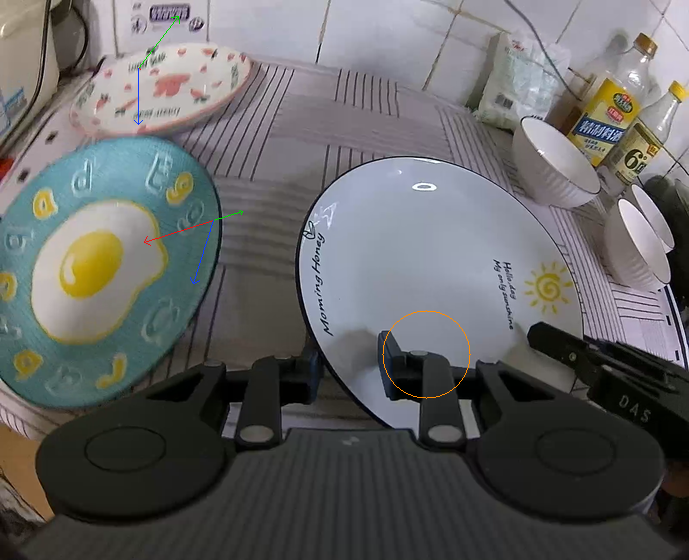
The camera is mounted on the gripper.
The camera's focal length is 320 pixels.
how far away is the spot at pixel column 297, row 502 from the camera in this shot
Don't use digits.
four centimetres

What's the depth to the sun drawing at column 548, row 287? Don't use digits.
nineteen centimetres

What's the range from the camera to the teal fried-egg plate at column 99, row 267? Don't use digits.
sixteen centimetres

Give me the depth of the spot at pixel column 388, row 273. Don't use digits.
eighteen centimetres

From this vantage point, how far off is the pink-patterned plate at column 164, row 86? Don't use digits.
twenty-eight centimetres

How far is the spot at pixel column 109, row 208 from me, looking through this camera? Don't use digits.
eighteen centimetres

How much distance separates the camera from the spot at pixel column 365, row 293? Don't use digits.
seventeen centimetres

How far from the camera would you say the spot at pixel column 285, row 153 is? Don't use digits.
twenty-six centimetres

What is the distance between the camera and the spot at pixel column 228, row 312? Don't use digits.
eighteen centimetres

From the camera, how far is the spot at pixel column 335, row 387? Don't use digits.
seventeen centimetres

